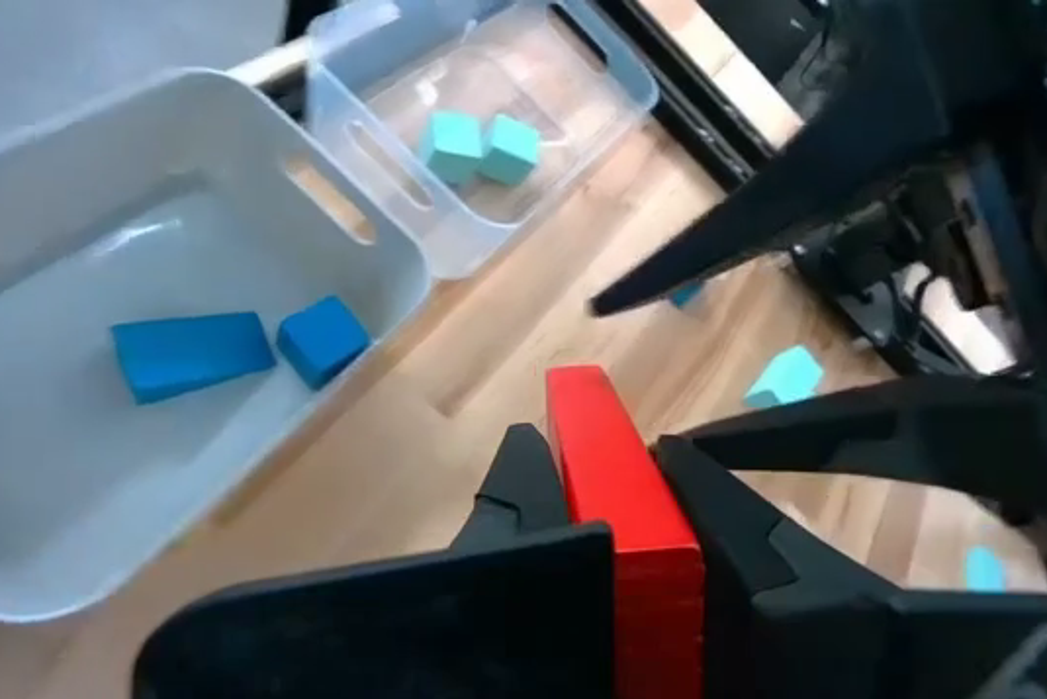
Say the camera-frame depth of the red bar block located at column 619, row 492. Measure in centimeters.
Estimated at 8.3cm.

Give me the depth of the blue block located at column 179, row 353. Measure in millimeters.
Close to 276mm.

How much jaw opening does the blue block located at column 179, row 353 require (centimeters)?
Maybe 3.2cm.

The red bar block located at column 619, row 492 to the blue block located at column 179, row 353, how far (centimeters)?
27.0cm or so.

